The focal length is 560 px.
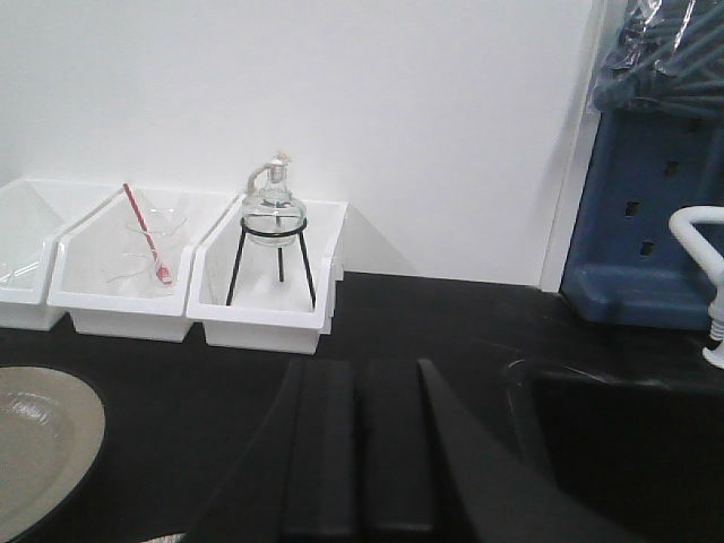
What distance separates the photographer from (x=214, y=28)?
0.72 metres

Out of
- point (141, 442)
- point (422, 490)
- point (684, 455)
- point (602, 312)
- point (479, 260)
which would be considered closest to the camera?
point (422, 490)

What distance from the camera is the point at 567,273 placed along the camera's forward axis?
2.617ft

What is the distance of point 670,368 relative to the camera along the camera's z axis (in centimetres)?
67.1

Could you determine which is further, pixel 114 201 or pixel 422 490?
pixel 114 201

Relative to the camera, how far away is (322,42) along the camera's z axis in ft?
2.34

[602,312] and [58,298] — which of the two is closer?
[58,298]

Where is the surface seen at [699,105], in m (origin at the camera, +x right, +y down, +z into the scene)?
(0.377, -0.165, 0.627)

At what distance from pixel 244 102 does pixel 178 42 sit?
109mm

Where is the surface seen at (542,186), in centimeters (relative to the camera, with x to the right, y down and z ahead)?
(25.1, -9.4, 77.4)

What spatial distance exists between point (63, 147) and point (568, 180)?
2.309ft

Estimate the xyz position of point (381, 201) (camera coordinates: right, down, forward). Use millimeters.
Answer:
(31, -75, 803)

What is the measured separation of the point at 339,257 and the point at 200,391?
25.4cm

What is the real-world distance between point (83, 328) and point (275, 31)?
1.426 feet

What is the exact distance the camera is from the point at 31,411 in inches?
19.27

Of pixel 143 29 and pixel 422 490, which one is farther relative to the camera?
pixel 143 29

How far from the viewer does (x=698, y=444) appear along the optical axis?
1.981ft

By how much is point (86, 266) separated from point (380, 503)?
68.9cm

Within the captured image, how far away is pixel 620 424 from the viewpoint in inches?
23.19

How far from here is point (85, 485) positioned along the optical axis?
0.49 m

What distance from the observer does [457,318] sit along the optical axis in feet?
2.45

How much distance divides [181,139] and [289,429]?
29.96 inches

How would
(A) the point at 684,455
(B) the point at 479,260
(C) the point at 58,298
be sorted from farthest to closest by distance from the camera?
(B) the point at 479,260 → (C) the point at 58,298 → (A) the point at 684,455
